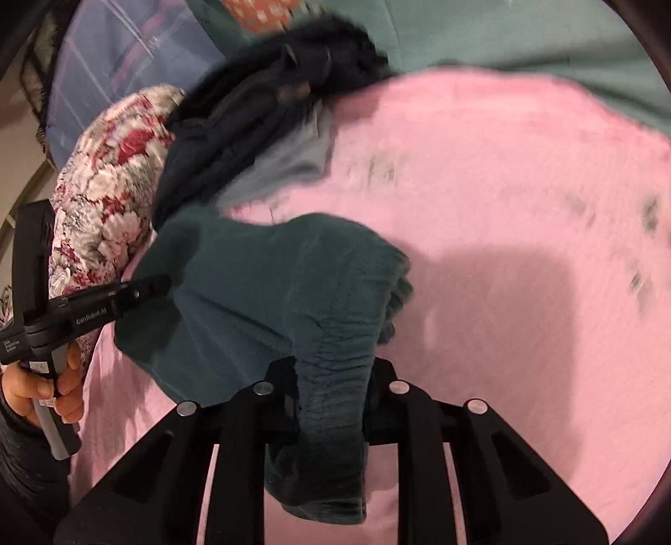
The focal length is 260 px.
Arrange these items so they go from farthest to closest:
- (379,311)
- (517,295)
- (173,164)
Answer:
(173,164)
(517,295)
(379,311)

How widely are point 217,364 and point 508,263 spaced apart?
194mm

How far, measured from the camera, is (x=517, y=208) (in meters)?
0.141

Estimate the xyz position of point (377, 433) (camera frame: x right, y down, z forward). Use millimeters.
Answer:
(14, 49, 67)

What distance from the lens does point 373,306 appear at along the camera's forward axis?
0.321 ft

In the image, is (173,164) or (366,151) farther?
(173,164)

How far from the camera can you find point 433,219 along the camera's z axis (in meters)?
0.162

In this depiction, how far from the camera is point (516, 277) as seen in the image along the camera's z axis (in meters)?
0.122

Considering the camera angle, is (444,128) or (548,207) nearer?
(548,207)

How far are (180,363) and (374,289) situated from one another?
0.159 meters

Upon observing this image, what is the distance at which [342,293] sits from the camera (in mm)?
102

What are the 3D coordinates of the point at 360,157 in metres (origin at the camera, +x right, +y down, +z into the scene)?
(0.026, -0.108, 0.221)

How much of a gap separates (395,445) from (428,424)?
0.061 metres

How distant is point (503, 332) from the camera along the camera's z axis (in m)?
0.112

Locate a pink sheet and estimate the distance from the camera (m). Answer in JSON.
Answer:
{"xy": [503, 252], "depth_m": 0.132}

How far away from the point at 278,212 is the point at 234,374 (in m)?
0.141

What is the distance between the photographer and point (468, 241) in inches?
5.72

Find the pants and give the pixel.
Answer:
(273,294)

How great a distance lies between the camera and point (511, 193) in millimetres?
148
